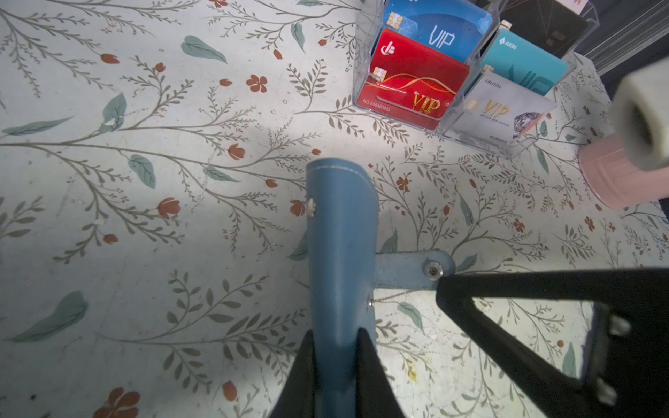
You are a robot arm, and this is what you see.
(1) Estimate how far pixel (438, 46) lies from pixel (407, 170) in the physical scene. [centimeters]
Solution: 10.1 cm
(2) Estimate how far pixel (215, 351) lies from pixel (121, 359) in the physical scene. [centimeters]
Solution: 4.2 cm
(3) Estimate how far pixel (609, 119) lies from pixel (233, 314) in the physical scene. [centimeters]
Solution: 61.9 cm
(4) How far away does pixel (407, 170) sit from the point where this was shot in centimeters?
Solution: 21.3 cm
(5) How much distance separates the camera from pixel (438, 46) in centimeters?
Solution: 20.0 cm
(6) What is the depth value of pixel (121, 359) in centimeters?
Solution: 11.5 cm
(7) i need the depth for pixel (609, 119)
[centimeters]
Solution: 39.7 cm
